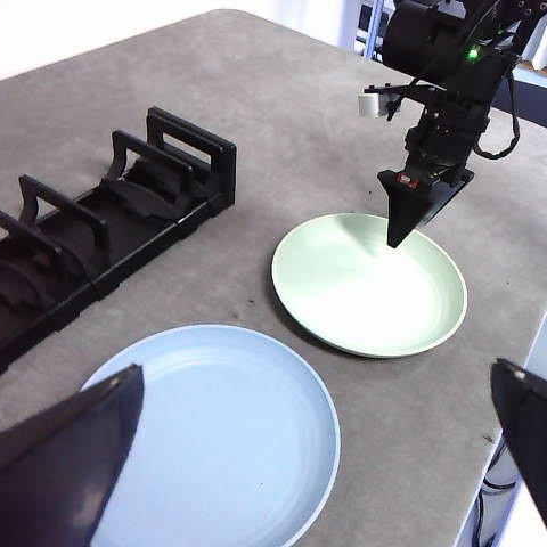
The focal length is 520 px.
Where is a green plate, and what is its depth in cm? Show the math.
Location: (344, 296)
Edge pixels: (276, 249), (461, 324)
Span in the image = sqrt((461 - 276)**2 + (324 - 249)**2) = 200 px
Actual span ~ 20.3 cm
Distance from the camera = focal length * actual span / span in the image = 520 * 20.3 / 200 = 52.8 cm
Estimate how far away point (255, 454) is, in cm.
39.7
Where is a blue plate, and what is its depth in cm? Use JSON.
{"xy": [220, 433], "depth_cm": 40.5}
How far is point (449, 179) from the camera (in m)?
0.526
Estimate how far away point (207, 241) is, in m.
0.564
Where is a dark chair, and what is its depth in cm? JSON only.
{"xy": [544, 108], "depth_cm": 163.8}
